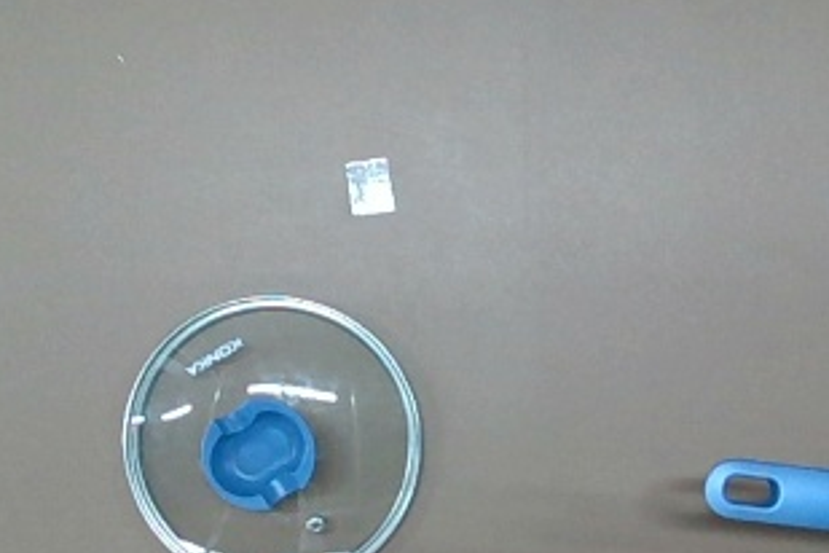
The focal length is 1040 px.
If I poke the lid on its right side, will it slide toward the centre of the photo? No
If this photo were flipped vertically, which side would the lid be on, left or right? Left
